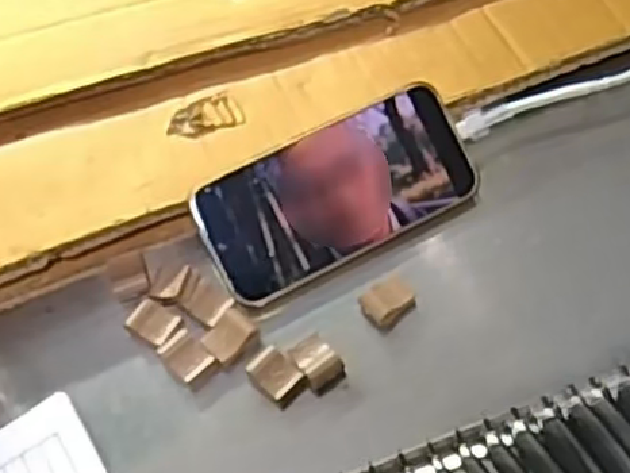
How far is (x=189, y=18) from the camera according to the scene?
1.990 feet

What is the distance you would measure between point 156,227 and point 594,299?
10.02 inches

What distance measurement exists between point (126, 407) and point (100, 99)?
0.187 m

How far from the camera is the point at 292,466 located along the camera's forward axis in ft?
1.652

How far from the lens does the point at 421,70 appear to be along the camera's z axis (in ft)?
1.924

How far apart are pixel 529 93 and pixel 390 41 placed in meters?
0.094

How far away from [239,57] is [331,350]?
0.200 m

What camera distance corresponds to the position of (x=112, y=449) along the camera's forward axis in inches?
20.01

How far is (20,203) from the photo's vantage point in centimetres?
55.8

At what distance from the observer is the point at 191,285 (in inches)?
21.40

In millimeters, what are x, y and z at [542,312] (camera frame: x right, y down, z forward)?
(128, 43, 524)

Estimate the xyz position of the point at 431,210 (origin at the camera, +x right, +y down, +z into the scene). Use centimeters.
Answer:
(6.9, -1.6, 55.6)

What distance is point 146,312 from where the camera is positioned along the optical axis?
54.1cm

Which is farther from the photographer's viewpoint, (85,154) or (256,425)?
(85,154)

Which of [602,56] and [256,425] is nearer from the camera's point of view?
[256,425]

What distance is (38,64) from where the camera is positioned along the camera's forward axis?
59.7 centimetres

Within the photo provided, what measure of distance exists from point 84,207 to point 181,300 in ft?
0.250

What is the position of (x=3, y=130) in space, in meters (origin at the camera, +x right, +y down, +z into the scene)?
(-0.180, -0.062, 0.587)

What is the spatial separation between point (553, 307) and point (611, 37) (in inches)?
7.58

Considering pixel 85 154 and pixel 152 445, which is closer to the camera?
pixel 152 445

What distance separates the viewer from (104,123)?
1.927 feet
